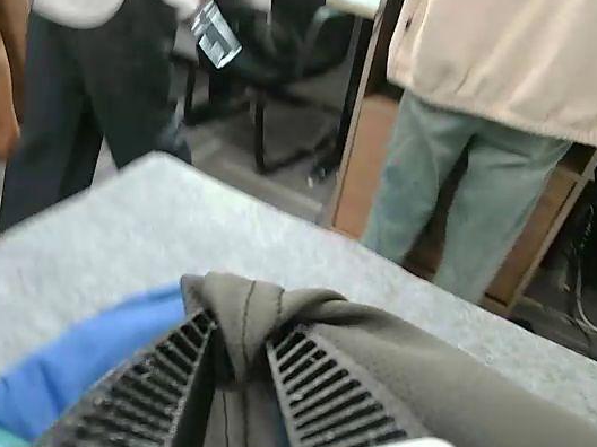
What depth does the camera see the blue shirt near 62,368 at? 406mm
What depth would a depth sensor at the camera report for pixel 1,137? 1916mm
From this vantage point, how far off is pixel 280,154? 2262mm
Identify whichever of pixel 258,218 and pixel 75,321 lies farther from the camera. Pixel 258,218
